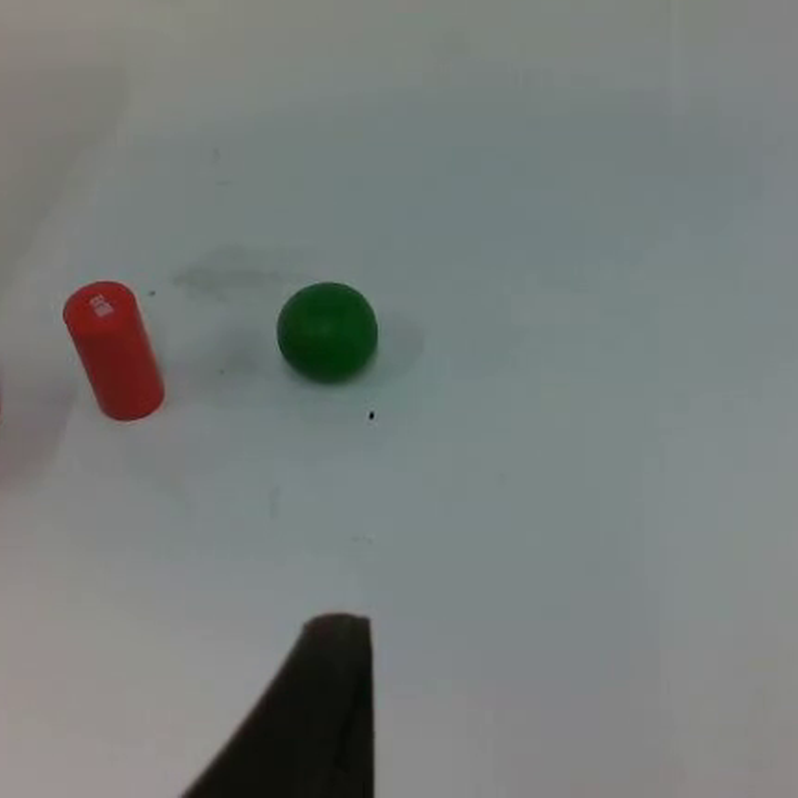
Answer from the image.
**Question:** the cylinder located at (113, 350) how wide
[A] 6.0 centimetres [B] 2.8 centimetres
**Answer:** B

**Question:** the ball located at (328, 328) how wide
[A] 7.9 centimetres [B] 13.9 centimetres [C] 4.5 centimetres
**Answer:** C

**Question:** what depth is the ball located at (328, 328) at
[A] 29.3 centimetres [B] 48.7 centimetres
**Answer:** B

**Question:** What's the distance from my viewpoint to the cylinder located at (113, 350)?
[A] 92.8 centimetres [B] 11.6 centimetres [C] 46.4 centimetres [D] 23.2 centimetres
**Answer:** C

